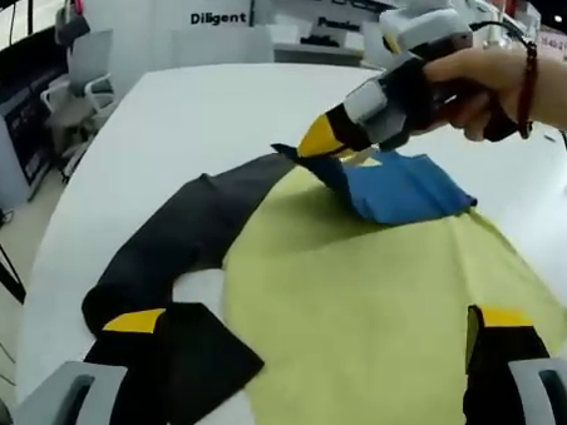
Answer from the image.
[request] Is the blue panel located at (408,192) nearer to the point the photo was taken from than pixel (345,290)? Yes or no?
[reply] no
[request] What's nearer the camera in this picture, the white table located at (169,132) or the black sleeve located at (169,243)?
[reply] the black sleeve
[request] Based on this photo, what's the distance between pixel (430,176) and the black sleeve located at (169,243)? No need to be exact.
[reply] about 37 centimetres
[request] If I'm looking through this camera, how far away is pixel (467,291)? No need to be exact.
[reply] about 22 centimetres
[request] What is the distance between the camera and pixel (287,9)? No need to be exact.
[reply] about 204 centimetres
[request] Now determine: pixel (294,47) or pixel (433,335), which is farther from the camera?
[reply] pixel (294,47)
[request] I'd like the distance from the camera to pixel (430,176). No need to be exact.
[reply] about 37 centimetres
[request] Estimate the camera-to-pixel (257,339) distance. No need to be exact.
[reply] about 19 centimetres
